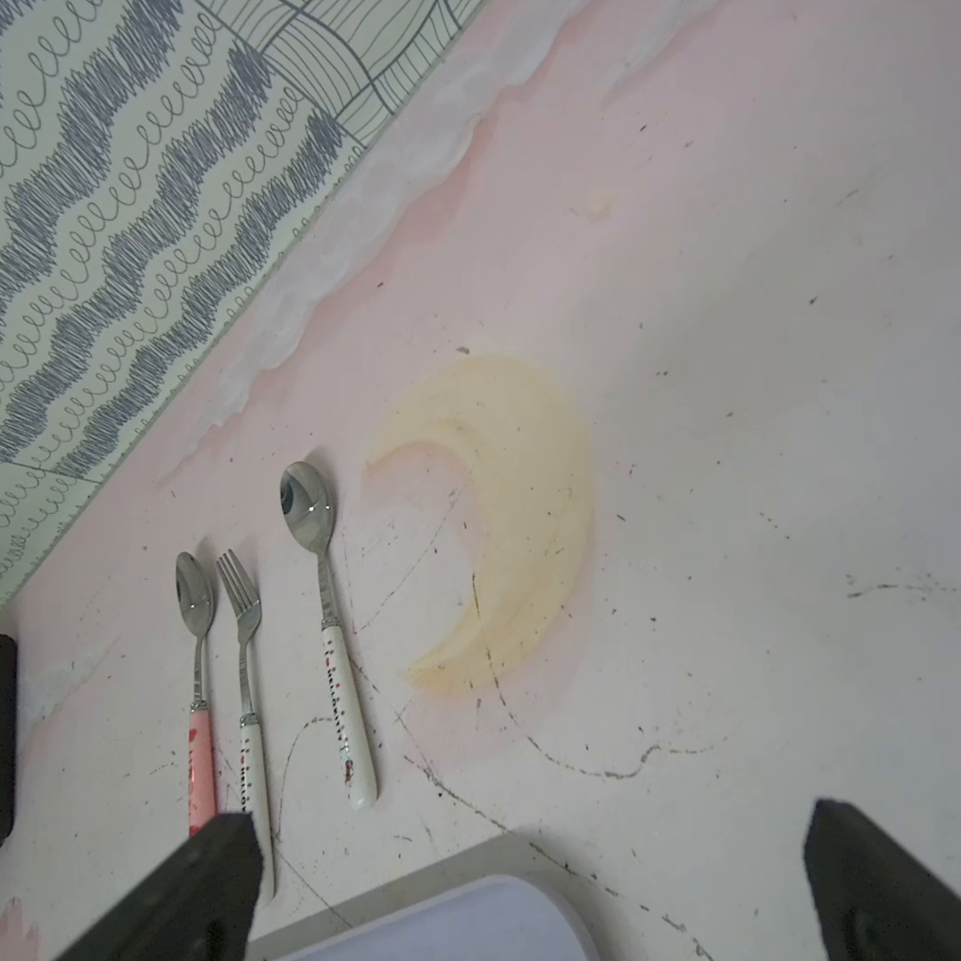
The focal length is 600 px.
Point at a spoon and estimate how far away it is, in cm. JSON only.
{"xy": [304, 492], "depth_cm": 33.6}
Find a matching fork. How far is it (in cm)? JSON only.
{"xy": [244, 600], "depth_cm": 37.1}
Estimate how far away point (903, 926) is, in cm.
7.2
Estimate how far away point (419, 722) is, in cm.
26.9
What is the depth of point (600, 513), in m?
0.238
